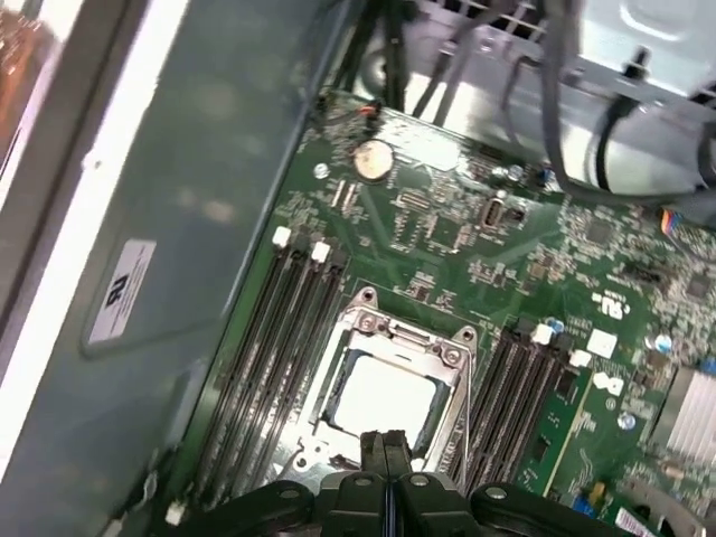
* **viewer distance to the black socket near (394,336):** 22.4 cm
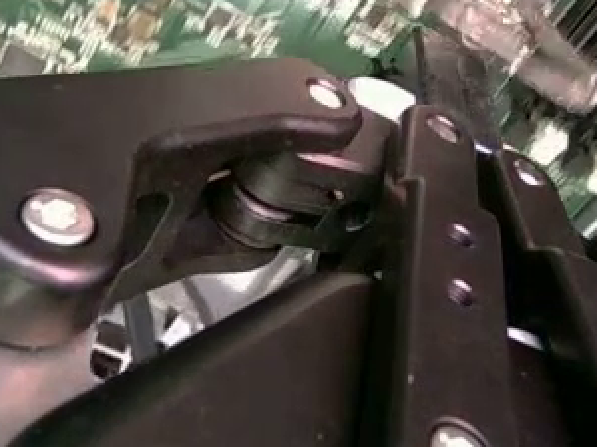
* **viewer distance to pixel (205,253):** 10.9 cm
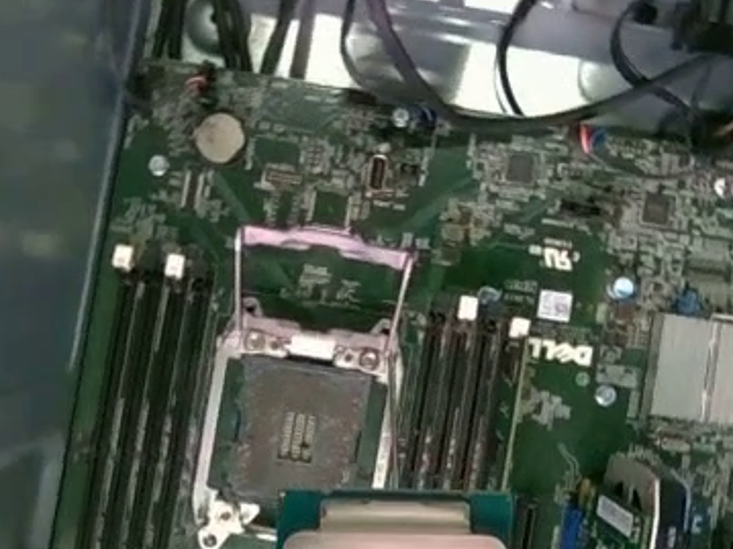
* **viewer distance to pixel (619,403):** 33.2 cm
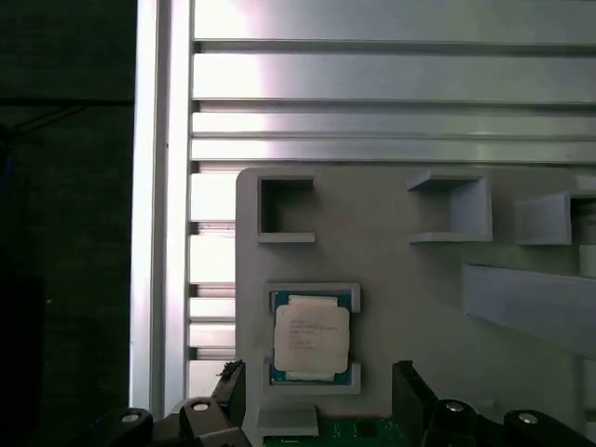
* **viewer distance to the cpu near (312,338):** 21.3 cm
